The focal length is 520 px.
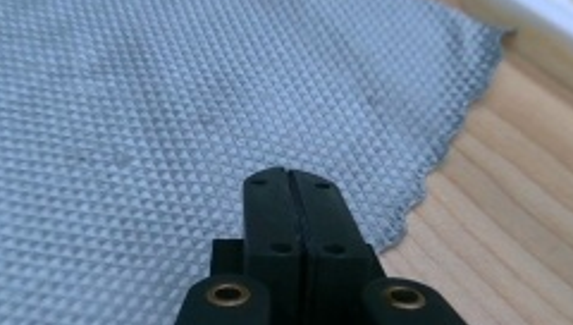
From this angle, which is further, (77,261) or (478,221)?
(478,221)

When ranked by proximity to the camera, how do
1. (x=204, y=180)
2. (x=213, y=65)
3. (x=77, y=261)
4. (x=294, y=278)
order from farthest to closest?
(x=213, y=65)
(x=204, y=180)
(x=77, y=261)
(x=294, y=278)

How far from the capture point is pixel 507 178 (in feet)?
0.467

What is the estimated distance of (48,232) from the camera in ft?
0.396

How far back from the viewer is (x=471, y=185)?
0.457 feet

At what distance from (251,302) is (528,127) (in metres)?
0.115

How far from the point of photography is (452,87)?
0.511ft

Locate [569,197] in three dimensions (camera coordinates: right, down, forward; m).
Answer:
(0.074, 0.009, 0.141)

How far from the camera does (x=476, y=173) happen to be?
14.2 cm

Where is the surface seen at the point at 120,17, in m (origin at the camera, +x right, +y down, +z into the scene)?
(-0.052, -0.045, 0.160)

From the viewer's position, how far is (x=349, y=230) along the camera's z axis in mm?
84

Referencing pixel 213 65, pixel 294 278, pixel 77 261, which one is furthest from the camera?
pixel 213 65

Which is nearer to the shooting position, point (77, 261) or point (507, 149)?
point (77, 261)

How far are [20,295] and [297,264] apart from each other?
55 mm

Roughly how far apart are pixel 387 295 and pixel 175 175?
74 mm

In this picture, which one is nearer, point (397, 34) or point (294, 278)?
point (294, 278)

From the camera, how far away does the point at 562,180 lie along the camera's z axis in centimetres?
14.4

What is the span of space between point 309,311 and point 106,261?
4.7 centimetres

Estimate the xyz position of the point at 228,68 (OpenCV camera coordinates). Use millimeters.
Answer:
(-17, -27, 152)

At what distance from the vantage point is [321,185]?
10.0cm

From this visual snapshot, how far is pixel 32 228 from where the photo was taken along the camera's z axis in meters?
0.121

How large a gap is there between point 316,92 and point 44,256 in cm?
8.5

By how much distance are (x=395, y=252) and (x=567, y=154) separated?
0.198ft
